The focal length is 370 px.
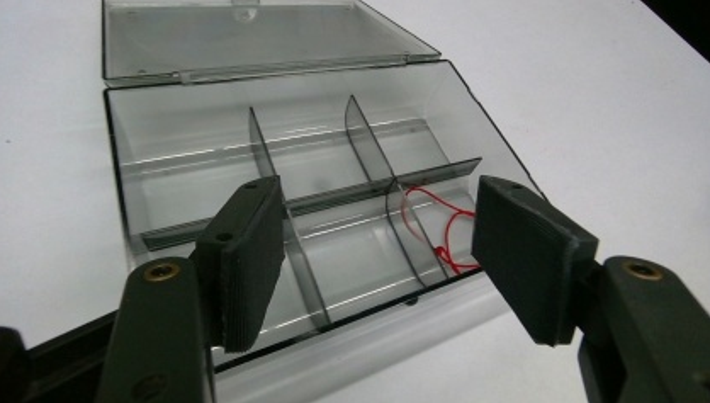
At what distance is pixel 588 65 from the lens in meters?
0.347

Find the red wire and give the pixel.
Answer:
(440, 250)

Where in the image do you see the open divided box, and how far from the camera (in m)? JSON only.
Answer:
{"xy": [284, 157], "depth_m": 0.207}

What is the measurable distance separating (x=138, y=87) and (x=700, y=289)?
1.116 feet

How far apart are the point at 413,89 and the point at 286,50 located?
8.2cm

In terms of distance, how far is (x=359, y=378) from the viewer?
161 millimetres

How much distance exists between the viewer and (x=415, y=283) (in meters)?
0.188

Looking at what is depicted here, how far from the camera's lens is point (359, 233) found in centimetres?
19.4

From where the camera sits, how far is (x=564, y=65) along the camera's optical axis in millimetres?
335

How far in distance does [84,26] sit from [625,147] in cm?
39.6

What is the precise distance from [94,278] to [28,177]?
62 mm

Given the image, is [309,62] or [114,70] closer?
[114,70]

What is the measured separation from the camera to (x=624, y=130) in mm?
305

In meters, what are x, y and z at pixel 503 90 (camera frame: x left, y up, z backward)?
(-0.116, 0.087, -0.287)

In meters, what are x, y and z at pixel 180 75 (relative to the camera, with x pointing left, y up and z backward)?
(0.078, 0.056, -0.163)

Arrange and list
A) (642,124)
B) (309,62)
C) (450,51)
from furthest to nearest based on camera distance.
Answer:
1. (642,124)
2. (450,51)
3. (309,62)

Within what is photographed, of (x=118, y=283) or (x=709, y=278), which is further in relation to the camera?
(x=709, y=278)

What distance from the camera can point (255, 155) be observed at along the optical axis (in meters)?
0.200

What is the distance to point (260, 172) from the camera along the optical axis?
19.6cm
